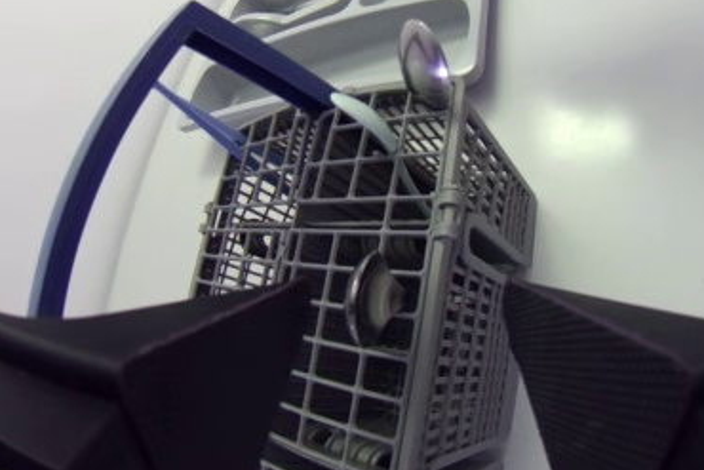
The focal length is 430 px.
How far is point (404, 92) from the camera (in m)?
0.182
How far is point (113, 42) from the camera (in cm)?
57.0
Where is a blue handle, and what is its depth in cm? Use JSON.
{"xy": [198, 29], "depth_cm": 13.7}
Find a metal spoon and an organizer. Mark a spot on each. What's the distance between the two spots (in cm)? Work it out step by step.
Metal spoon: pixel (421, 58), depth ≈ 15.7 cm
Organizer: pixel (379, 467), depth ≈ 12.2 cm
Gap in the image plane ≈ 14.4 cm
Depth gap = 15.7 − 12.2 = 3.5 cm
Straight-line distance = √(gap in the image plane² + depth gap²) = √(14.4² + 3.5²) = 14.8 cm
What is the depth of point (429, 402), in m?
0.127
